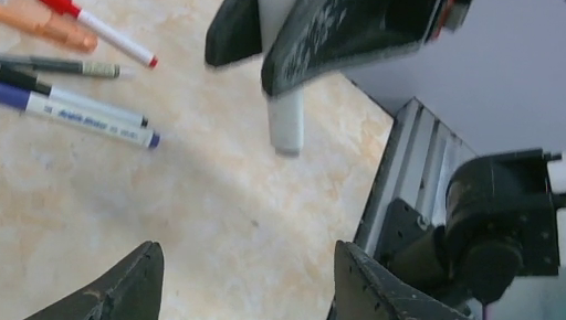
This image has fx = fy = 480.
What's the range from the camera to point (367, 136)?
[1] 159.9 inches [2] 81.8 inches [3] 21.4 inches [4] 41.8 inches
=> 3
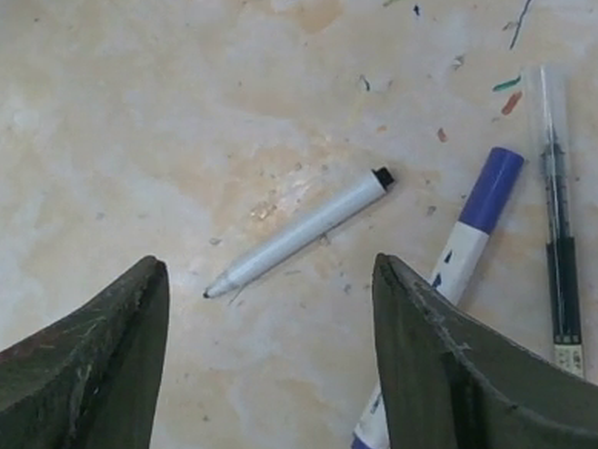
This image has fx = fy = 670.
What's the range from the camera to point (329, 365)?
[1] 10.1 inches [2] 33.4 inches [3] 22.4 inches [4] 15.0 inches
=> 1
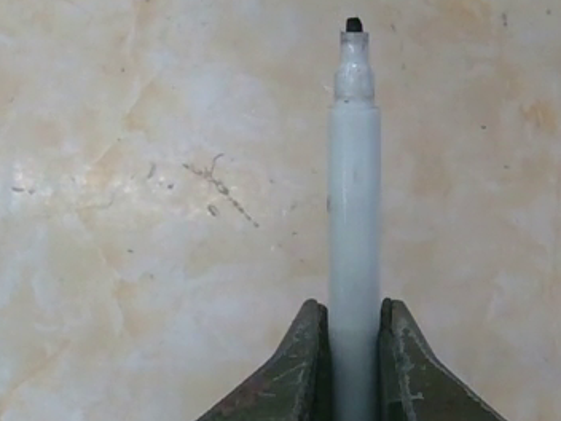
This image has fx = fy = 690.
What's the range from the camera to point (168, 72)?
[1] 9.5 inches [2] 19.3 inches
=> 1
